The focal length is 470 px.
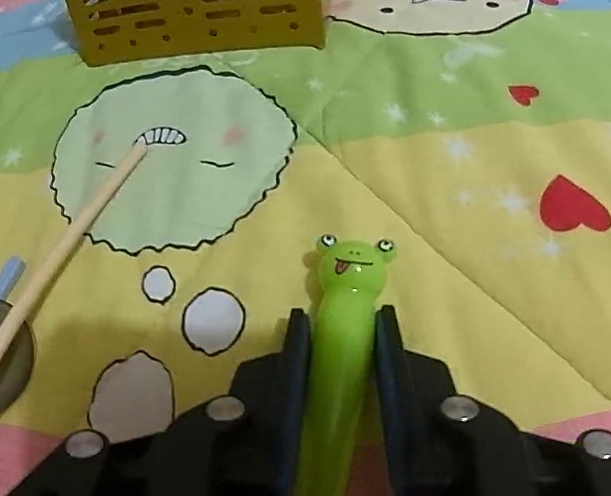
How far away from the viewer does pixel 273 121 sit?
0.192 metres

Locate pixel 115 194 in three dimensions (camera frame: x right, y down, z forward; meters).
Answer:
(-0.076, -0.020, 0.175)

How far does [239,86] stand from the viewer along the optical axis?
21.1cm

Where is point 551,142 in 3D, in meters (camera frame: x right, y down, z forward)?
(0.095, -0.039, 0.161)

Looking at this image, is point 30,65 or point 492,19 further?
point 30,65

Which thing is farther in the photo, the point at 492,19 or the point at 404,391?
the point at 492,19

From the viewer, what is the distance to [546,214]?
0.143m

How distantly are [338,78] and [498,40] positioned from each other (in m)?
0.088

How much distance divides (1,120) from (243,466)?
0.820ft

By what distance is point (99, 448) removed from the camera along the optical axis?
6.8 centimetres

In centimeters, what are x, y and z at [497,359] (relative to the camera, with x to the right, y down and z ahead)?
(5.3, 3.2, 12.0)

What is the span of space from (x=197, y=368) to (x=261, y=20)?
0.179 meters

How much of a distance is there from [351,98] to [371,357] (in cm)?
12.5

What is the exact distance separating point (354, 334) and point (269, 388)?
0.029 metres

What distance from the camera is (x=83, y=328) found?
0.142m

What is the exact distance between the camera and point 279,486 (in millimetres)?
66

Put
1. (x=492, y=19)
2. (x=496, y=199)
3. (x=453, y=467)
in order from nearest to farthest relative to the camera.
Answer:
(x=453, y=467), (x=496, y=199), (x=492, y=19)

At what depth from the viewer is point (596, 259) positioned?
5.12 inches

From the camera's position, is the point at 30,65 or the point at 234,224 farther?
the point at 30,65

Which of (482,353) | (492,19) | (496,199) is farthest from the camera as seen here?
(492,19)

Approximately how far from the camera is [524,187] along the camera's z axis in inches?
5.94

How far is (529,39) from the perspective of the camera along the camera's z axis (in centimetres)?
20.6

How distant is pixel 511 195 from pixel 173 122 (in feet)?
0.472
